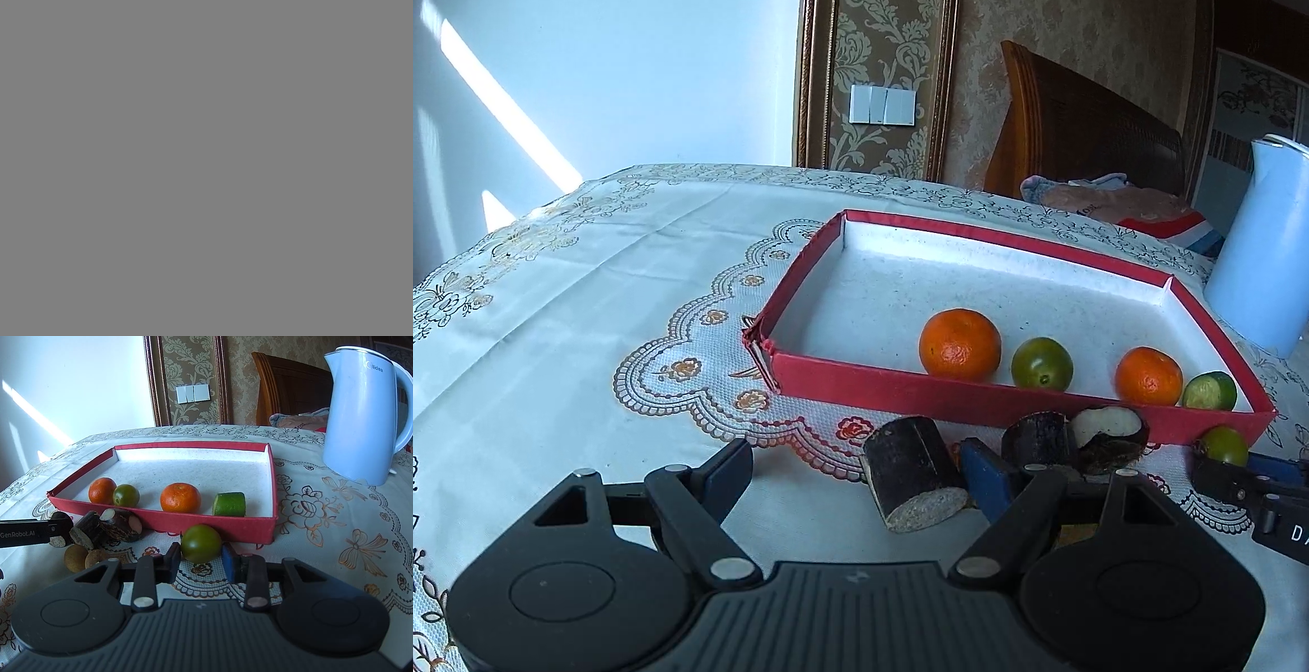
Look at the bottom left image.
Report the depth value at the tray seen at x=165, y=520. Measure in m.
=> That's 0.183 m.
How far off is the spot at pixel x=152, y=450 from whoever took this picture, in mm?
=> Close to 358 mm.
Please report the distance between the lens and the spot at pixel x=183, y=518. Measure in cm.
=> I'd say 17.5 cm.
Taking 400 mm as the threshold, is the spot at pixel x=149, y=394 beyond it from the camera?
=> yes
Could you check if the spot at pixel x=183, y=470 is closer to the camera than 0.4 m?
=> yes
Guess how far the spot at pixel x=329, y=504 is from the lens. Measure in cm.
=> Around 21.3 cm.
